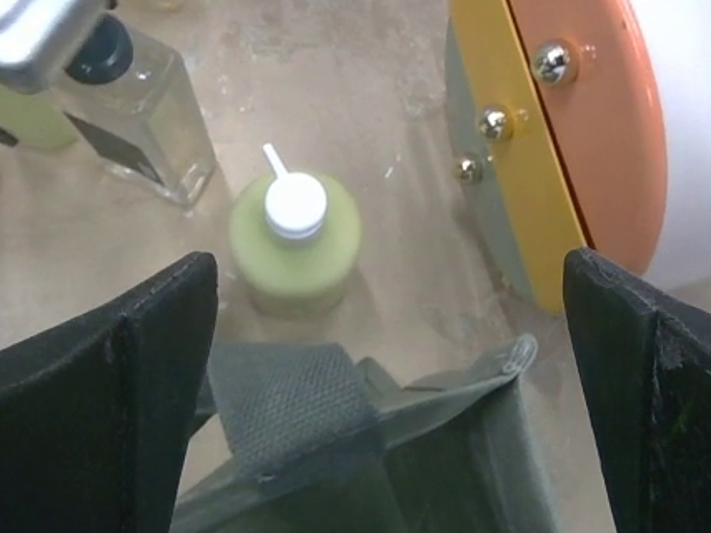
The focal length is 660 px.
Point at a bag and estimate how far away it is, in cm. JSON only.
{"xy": [437, 457], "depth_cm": 28.2}
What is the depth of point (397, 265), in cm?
48.4
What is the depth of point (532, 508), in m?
0.182
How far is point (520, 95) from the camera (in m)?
0.357
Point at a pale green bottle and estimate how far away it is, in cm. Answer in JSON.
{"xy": [295, 220], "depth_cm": 31.4}
